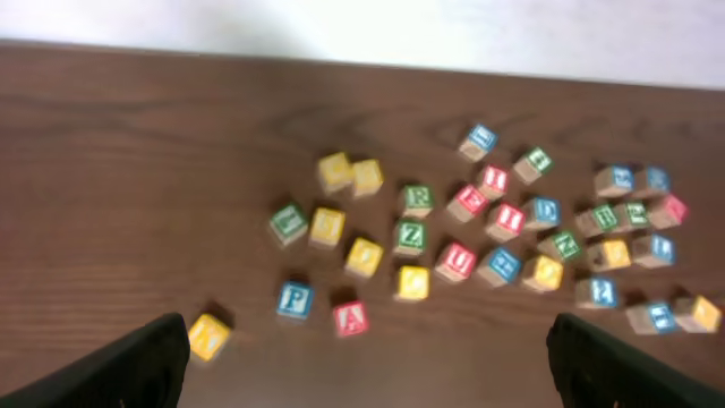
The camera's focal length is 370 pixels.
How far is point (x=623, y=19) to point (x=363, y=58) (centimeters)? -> 33.3cm
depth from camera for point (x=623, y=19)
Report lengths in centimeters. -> 45.9cm
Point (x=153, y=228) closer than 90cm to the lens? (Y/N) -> Y
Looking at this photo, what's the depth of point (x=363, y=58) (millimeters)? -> 502mm
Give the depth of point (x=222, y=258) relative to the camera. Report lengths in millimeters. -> 391mm
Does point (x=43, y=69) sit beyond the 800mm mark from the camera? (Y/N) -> N
